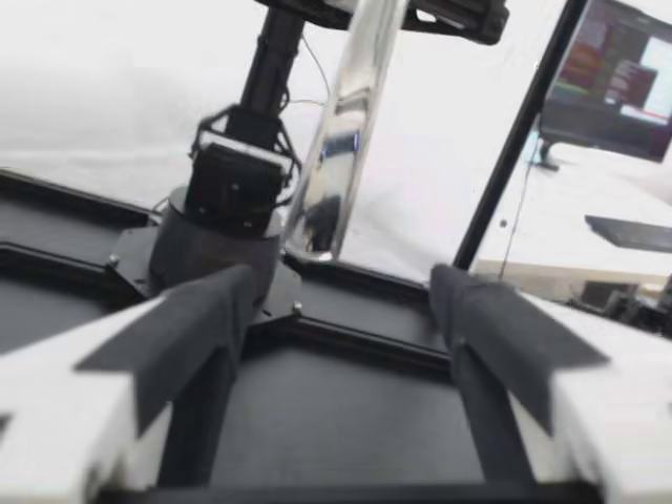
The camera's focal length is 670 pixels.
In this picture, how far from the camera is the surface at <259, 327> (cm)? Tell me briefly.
From where the picture was taken, the surface at <259, 327> is about 65.7 cm away.
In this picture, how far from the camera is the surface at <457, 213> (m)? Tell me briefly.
The surface at <457, 213> sits 0.916 m from the camera.
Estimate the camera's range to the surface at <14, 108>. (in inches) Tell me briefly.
Measured from the camera, the surface at <14, 108> is 32.8 in away.
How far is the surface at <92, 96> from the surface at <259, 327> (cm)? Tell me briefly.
The distance separating the surface at <92, 96> and the surface at <259, 327> is roughly 40.8 cm.
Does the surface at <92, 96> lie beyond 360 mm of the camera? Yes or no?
Yes.
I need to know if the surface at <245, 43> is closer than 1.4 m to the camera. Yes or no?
Yes.
